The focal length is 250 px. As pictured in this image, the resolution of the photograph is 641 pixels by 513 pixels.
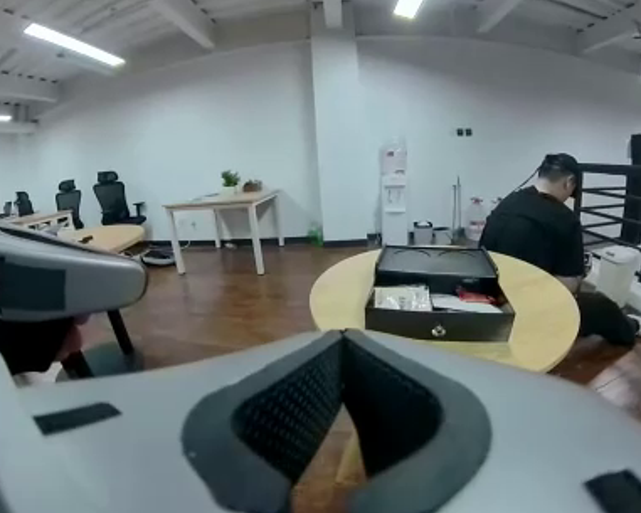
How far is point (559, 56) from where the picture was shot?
1.881m

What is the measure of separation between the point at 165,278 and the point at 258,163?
169.0cm

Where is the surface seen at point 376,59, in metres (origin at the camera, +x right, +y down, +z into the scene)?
(0.625, -2.260, 2.359)

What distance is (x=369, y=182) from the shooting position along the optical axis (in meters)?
2.889

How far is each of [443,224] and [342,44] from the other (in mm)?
2459

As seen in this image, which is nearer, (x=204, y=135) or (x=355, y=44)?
(x=355, y=44)

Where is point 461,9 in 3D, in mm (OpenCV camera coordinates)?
(1673, -2883, 1885)

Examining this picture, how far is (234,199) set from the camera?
2.337m

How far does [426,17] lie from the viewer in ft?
6.702

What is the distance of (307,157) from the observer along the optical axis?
2908mm

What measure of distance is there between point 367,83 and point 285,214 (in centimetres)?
189.9

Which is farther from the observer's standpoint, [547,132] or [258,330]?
[547,132]

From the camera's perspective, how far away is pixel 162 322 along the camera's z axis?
1753 mm

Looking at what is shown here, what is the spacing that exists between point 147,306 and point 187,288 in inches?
16.03

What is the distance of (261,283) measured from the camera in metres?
2.326

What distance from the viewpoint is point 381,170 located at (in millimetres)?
2806

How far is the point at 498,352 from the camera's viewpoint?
0.329 m

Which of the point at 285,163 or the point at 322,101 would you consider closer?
the point at 322,101

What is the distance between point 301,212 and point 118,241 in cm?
231.7

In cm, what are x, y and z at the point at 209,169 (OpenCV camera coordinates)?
(-147.4, -110.3, 308.6)

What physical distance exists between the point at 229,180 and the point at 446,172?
2540 mm
